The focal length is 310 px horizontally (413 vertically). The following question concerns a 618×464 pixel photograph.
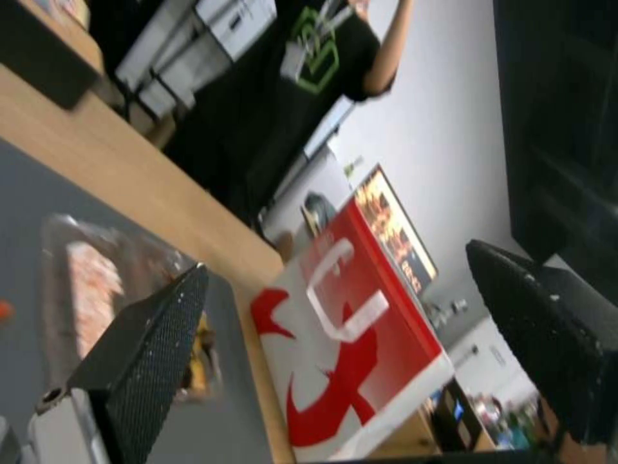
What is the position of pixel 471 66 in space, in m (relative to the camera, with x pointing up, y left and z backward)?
(1.375, -1.761, -3.359)

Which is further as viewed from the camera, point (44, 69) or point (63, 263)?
point (44, 69)

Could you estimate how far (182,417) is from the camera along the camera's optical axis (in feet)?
1.282

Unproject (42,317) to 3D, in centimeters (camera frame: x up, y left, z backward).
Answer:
(-6.3, 27.2, -31.3)

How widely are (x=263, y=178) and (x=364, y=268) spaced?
0.811m

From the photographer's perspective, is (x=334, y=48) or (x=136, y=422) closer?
(x=136, y=422)

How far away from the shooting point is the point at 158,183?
0.654 meters

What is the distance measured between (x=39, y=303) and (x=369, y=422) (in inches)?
17.77

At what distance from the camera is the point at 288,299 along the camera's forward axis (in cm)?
62.3

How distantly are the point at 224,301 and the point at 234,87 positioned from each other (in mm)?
765

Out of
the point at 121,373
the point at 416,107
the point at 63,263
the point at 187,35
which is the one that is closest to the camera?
the point at 121,373

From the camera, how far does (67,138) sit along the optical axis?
0.490 meters

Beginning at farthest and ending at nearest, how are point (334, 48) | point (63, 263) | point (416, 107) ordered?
point (416, 107)
point (334, 48)
point (63, 263)

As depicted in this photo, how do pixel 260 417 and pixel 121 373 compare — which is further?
pixel 260 417

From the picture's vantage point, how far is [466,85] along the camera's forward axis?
3438 mm

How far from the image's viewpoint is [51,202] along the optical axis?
39.9 cm

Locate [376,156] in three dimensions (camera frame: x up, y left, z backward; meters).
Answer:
(0.663, -0.767, -3.530)

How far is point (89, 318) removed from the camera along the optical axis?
1.100 feet

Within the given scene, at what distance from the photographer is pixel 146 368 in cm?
7.8

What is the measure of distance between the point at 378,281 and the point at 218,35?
2092 mm

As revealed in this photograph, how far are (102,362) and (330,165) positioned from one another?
3231 millimetres

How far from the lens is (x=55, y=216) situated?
15.45 inches
